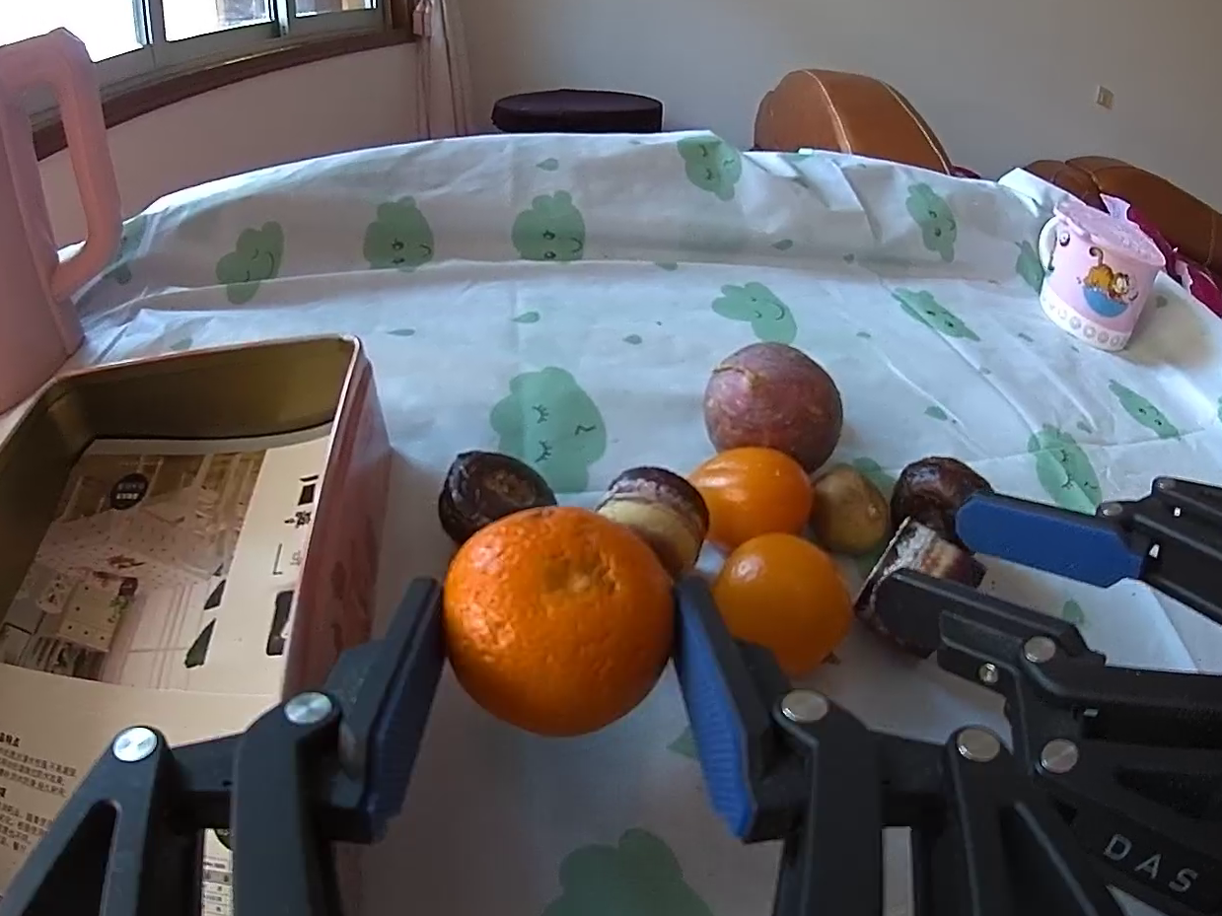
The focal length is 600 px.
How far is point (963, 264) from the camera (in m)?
0.364
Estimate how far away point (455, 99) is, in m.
2.013
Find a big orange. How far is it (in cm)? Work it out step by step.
Pixel: (554, 599)
Edge pixels: (444, 621), (672, 621)
Span in the image = 672 - 444 = 228 px
True span ≈ 4.1 cm
Depth = focal length × true span / span in the image = 600 × 4.1 / 228 = 10.8 cm
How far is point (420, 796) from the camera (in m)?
0.125
